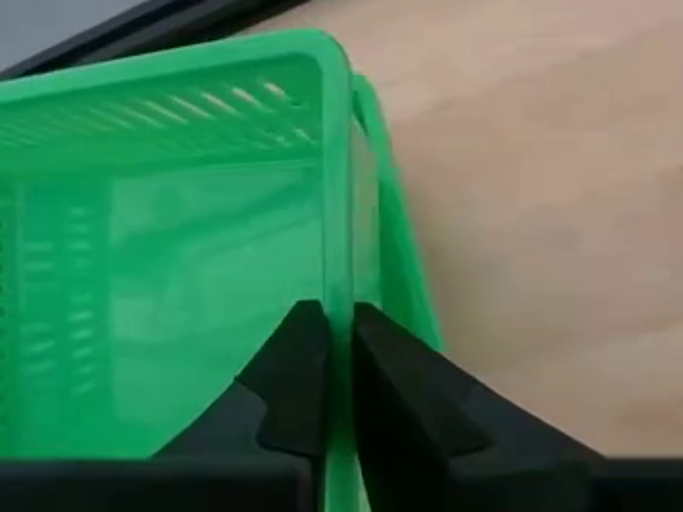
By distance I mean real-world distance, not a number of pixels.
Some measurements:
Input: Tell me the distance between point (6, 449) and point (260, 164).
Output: 11.4 cm
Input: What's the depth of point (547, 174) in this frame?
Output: 21.8 cm
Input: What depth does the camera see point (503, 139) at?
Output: 22.3 cm
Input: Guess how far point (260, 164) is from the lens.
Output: 16.7 cm
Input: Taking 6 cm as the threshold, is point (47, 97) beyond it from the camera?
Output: yes
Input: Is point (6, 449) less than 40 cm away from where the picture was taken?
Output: yes
